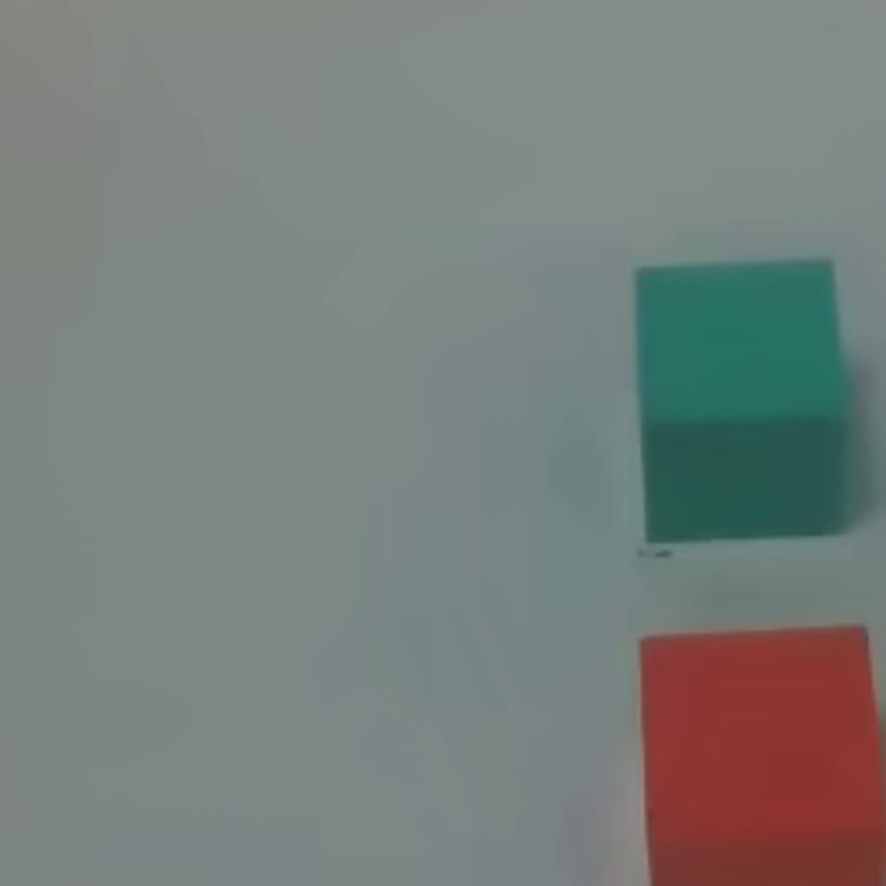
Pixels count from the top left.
<question>If the gripper ignored the item closer to the image's bottom edge, which of the teal cube located at column 740, row 362 or the red block located at column 765, row 751 would it pick?
Options: the red block | the teal cube</question>
<answer>the teal cube</answer>
<question>Is less or more of the red block located at column 765, row 751 found on the photo's left half than on its right half?
Options: less | more</question>
<answer>less</answer>
